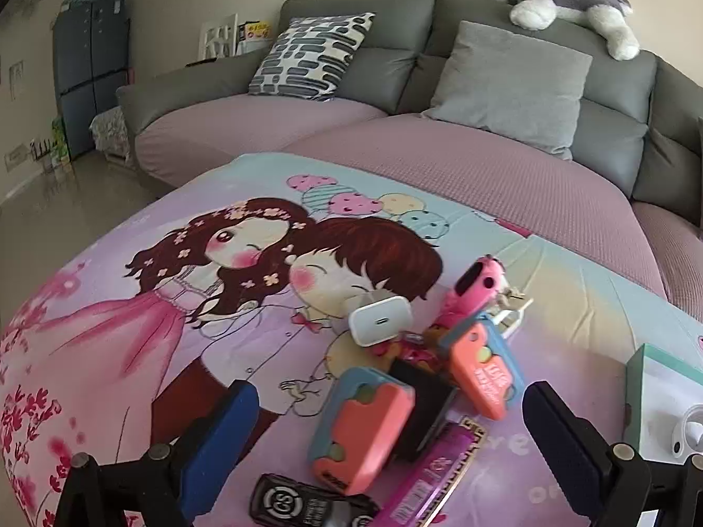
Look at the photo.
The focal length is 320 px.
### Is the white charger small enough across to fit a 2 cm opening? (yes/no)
no

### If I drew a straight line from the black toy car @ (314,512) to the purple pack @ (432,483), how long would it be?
6.3 cm

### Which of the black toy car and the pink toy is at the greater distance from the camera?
the pink toy

